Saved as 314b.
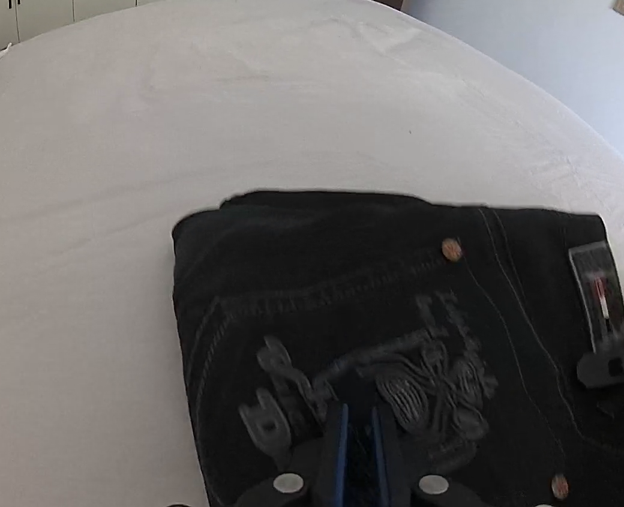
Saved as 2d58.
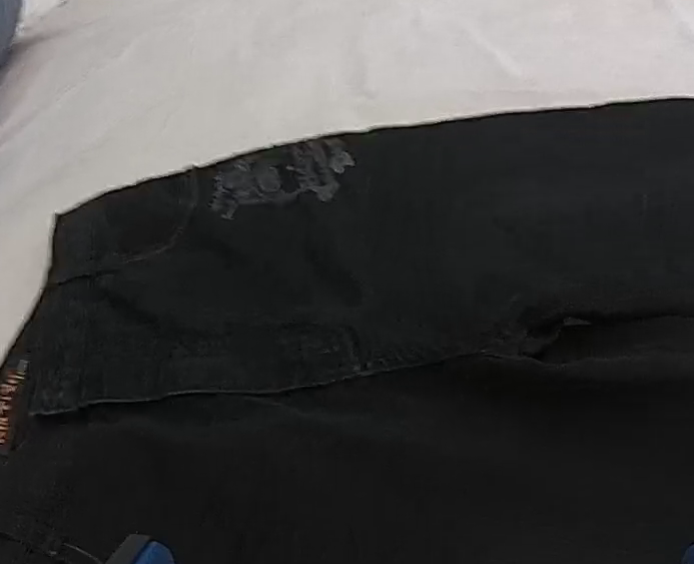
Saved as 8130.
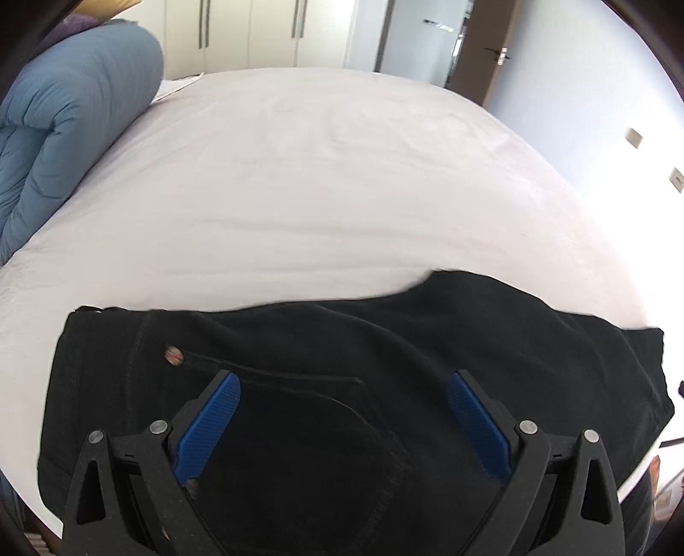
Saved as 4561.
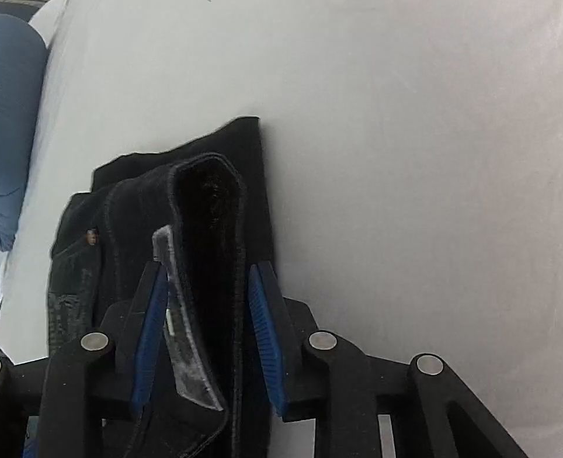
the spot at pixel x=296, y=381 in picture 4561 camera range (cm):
8
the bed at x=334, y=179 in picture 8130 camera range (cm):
31
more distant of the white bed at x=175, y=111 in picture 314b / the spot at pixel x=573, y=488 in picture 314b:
white bed at x=175, y=111 in picture 314b
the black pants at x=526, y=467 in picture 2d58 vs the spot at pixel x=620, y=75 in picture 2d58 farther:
spot at pixel x=620, y=75 in picture 2d58
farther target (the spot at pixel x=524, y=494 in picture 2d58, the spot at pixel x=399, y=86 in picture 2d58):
spot at pixel x=399, y=86 in picture 2d58
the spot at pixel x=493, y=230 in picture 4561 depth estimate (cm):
13
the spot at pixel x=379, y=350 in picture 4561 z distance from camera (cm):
15
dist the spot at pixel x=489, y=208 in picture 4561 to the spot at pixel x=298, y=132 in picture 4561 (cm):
11
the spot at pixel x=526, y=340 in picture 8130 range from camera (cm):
19
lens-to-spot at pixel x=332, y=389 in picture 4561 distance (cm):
8
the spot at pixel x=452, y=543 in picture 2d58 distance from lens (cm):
25
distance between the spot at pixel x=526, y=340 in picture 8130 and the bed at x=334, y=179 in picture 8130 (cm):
28
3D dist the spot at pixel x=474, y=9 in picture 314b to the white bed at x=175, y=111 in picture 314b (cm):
230
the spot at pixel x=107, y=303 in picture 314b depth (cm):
19
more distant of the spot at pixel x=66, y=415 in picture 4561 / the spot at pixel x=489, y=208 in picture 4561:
spot at pixel x=489, y=208 in picture 4561
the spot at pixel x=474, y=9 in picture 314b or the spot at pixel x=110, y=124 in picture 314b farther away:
spot at pixel x=474, y=9 in picture 314b
